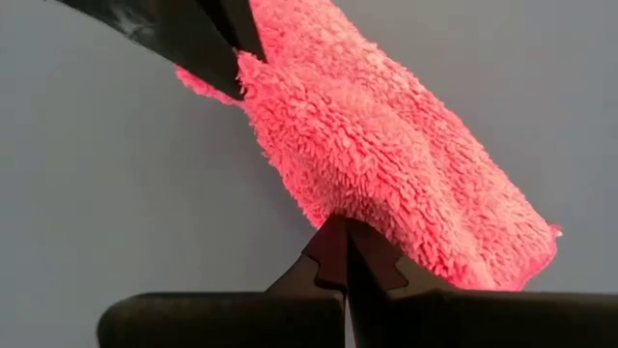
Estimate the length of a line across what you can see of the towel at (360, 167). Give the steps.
Physical size ≈ 6.7 cm
Edge pixels: (307, 218), (436, 97)
Apparent size = √((436 − 307)² + (218 − 97)²) = 177 px
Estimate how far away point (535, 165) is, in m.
0.148
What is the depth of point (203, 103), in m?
0.174
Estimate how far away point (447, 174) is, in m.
0.109
